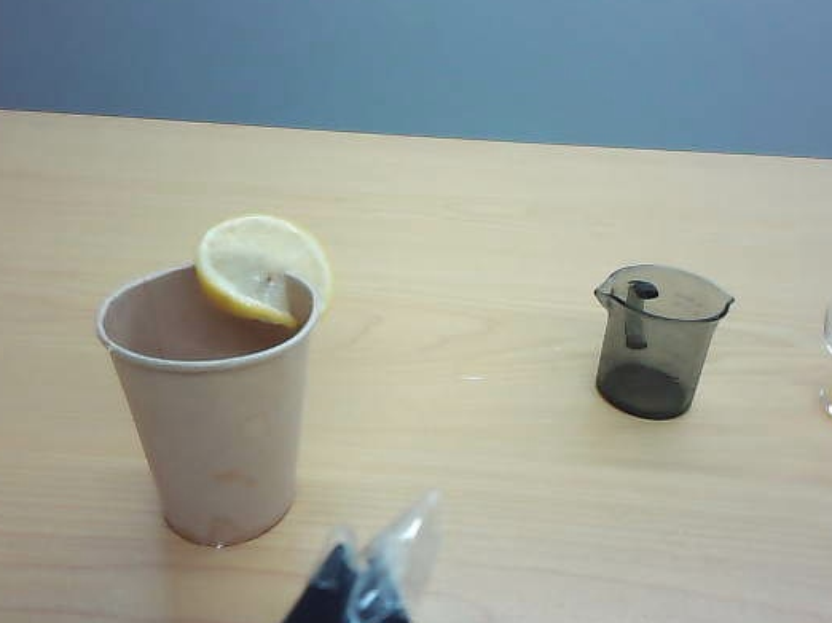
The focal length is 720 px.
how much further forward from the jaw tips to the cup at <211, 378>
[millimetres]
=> Estimated 125 millimetres.
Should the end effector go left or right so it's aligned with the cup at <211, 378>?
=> Easy: left.
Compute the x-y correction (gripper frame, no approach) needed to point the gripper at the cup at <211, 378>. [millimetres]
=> Shift 61 millimetres to the left and 61 millimetres down.
